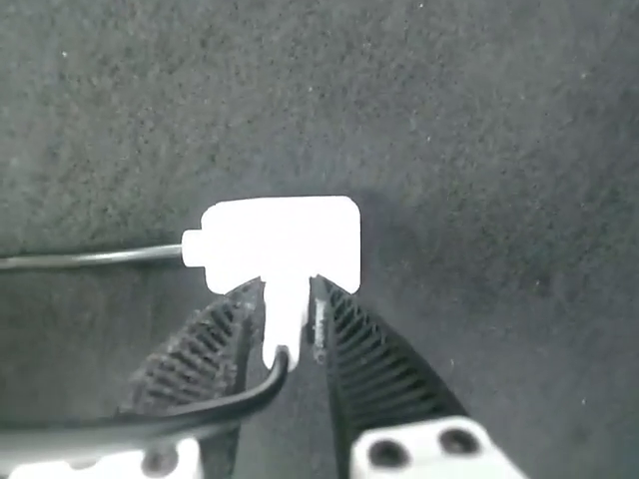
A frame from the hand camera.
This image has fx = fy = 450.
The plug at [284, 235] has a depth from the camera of 13.8 cm.
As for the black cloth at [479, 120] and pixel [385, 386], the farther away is the black cloth at [479, 120].
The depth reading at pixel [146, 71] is 13.8 cm.
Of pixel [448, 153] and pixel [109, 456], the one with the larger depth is pixel [448, 153].
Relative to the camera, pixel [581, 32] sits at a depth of 13.4 cm.
